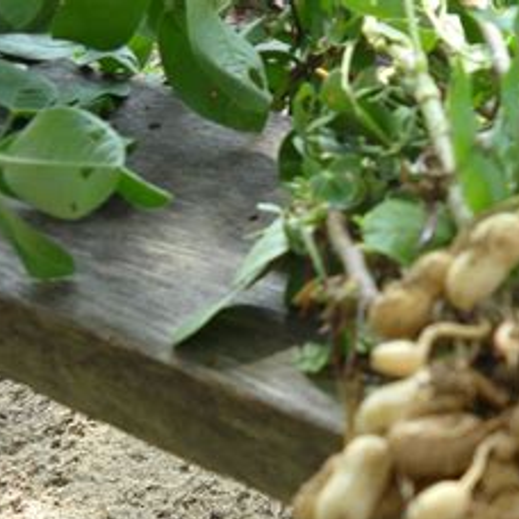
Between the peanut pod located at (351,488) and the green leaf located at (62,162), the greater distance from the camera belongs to the green leaf.
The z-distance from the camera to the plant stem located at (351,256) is twenty-five inches.
